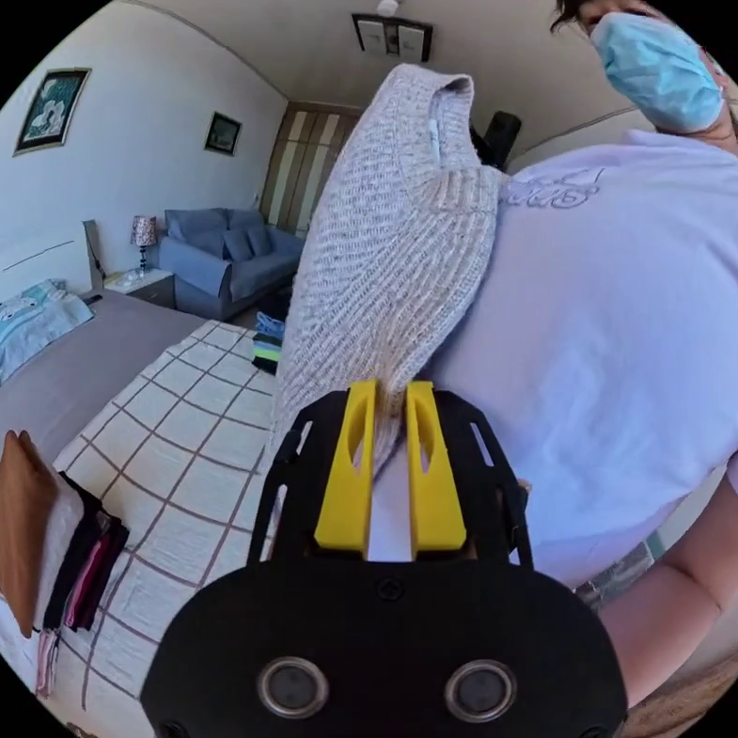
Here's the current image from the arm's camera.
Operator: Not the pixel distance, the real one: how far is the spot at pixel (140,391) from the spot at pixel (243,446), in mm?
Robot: approximately 498 millimeters
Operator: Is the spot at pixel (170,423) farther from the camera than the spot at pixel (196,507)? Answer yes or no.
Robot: yes
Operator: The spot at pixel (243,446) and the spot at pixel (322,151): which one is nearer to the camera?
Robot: the spot at pixel (243,446)
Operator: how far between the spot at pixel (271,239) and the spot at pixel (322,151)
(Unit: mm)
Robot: approximately 1588 millimeters
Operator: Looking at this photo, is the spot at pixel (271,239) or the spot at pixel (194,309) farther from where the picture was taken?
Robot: the spot at pixel (271,239)
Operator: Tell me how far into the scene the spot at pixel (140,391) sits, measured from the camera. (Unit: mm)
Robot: approximately 764 millimeters
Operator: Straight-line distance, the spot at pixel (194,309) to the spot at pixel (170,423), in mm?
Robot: approximately 1794 millimeters
